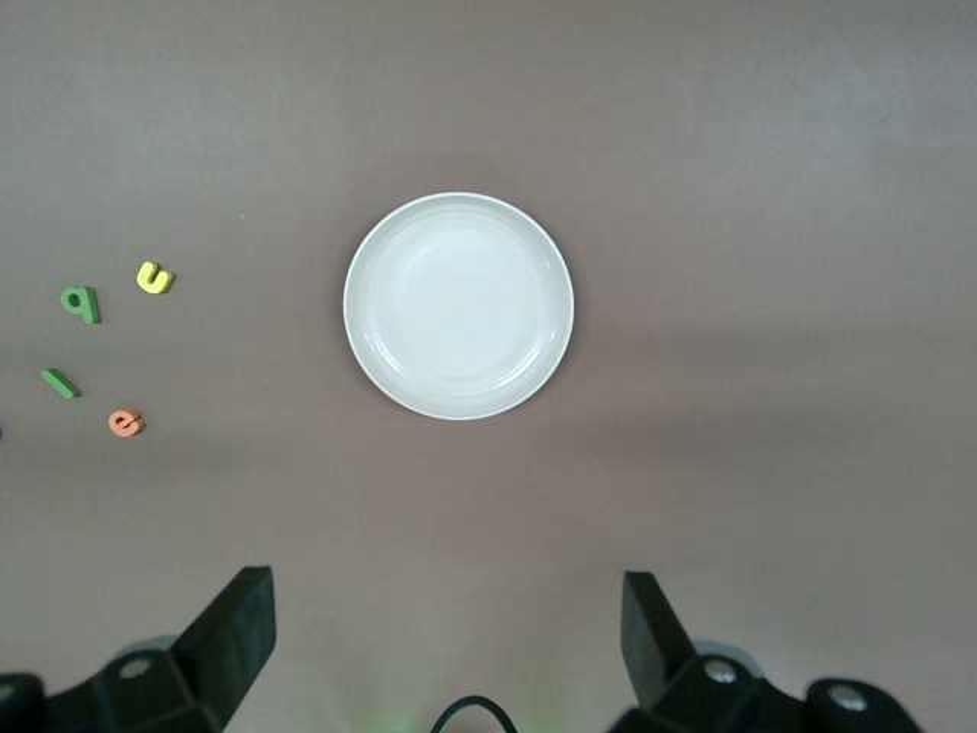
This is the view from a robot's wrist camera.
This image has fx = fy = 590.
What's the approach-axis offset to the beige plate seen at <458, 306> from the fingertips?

That'd be 37.5 cm.

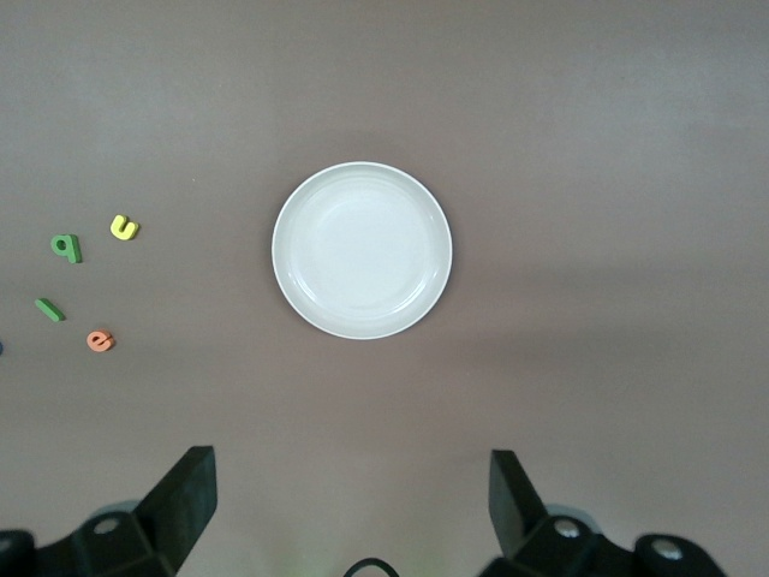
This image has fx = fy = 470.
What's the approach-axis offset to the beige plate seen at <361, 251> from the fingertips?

That'd be 37.8 cm.

